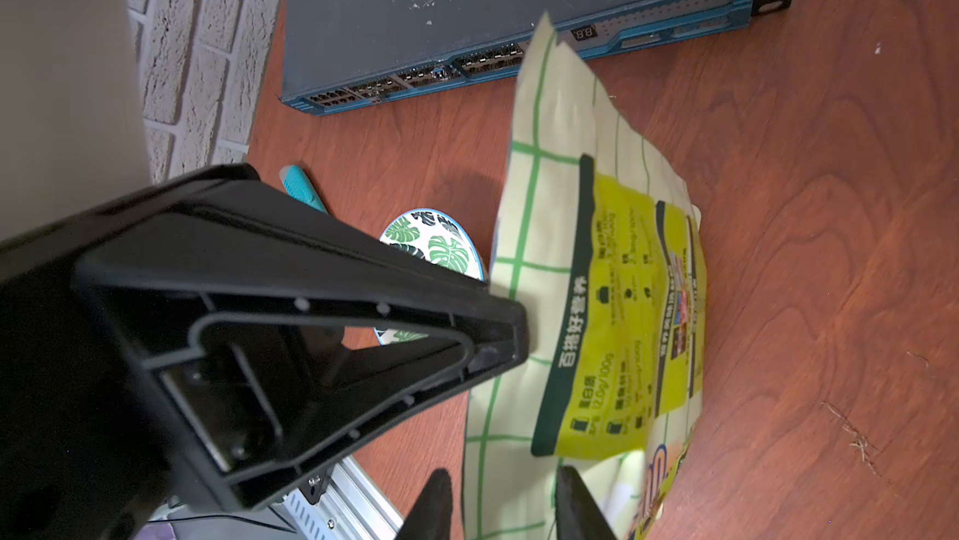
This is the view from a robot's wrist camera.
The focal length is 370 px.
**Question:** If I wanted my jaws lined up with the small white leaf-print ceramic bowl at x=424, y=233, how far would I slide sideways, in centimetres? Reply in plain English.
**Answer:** The arm's lateral step to align the jaws with the small white leaf-print ceramic bowl at x=424, y=233 is 7.4 cm left.

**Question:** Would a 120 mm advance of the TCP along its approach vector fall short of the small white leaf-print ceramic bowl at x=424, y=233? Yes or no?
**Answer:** yes

